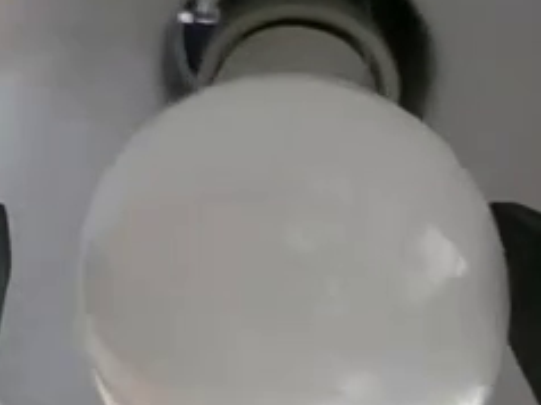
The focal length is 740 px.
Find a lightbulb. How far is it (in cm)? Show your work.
Pixel: (296, 271)
Opposite edges: (82, 293), (505, 293)
Size in pixels = 505 - 82 = 423 px
Real size: about 5.2 cm
Depth = focal length * real size / size in pixels = 740 * 5.2 / 423 = 9.1 cm
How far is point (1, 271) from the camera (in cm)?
10.3
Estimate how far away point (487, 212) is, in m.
0.094
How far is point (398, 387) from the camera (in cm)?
8.6
